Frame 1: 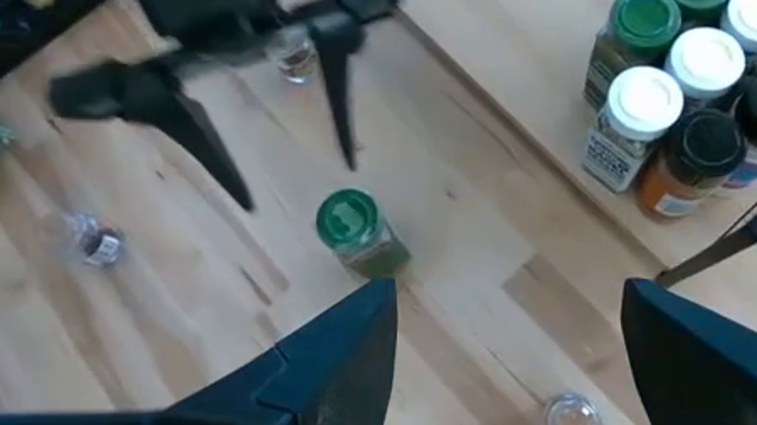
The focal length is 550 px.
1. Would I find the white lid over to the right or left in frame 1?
right
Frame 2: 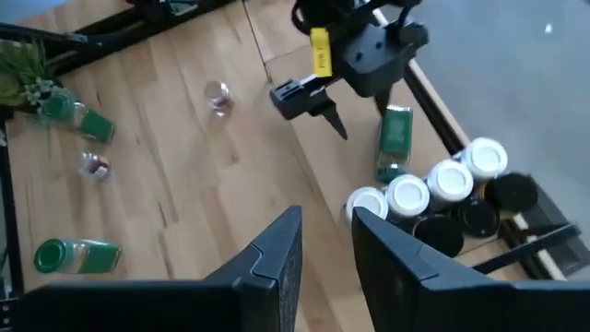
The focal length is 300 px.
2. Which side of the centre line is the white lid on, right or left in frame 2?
right
